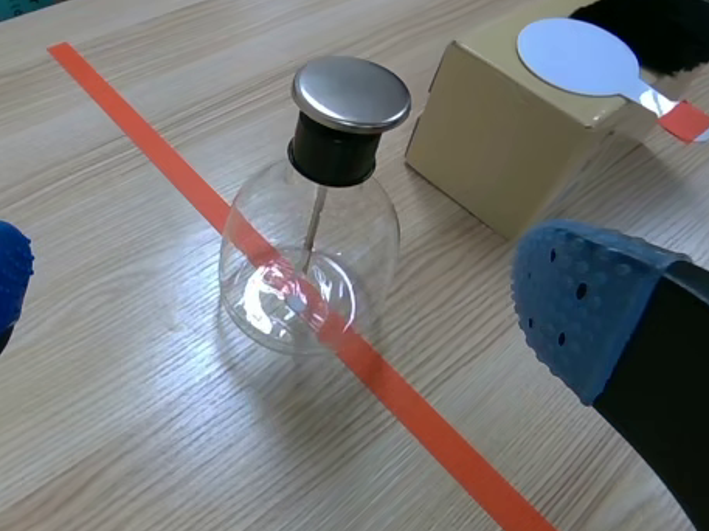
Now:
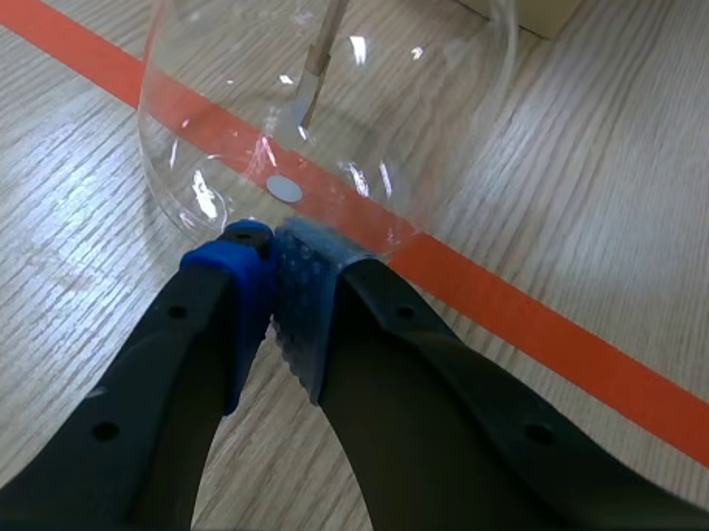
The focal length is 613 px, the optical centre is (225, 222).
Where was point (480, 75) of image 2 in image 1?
[448, 258]
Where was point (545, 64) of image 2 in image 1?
[500, 259]
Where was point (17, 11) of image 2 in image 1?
[182, 176]
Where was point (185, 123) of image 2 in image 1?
[252, 257]
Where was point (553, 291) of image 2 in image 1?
[436, 396]
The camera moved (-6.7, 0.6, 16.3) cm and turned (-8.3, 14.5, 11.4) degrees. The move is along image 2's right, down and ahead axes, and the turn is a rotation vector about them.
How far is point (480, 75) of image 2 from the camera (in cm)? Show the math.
In image 1: (448, 258)
Lens distortion: small
With the camera's turn undone = (448, 258) rotated by (8.3, -14.5, -11.4) degrees = (279, 142)
Shift in x = 279 - 480 = -201 px
Pixels from centre = 279 - 225 = 54 px
Depth = (focal length * move right - pixels from centre * move ahead) / shift = (613 * (-6.7) - 54 * 16.3) / (-201) = (-4107.1 - 880.2) / (-201) = -4987.3 / (-201) = 24.8 cm
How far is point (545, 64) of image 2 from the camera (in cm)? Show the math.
In image 1: (500, 259)
Lens distortion: small
With the camera's turn undone = (500, 259) rotated by (8.3, -14.5, -11.4) degrees = (325, 134)
Shift in x = 325 - 545 = -220 px
Pixels from centre = 325 - 225 = 100 px
Depth = (focal length * move right - pixels from centre * move ahead) / shift = (613 * (-6.7) - 100 * 16.3) / (-220) = (-4107.1 - 1630) / (-220) = -5737.1 / (-220) = 26.1 cm
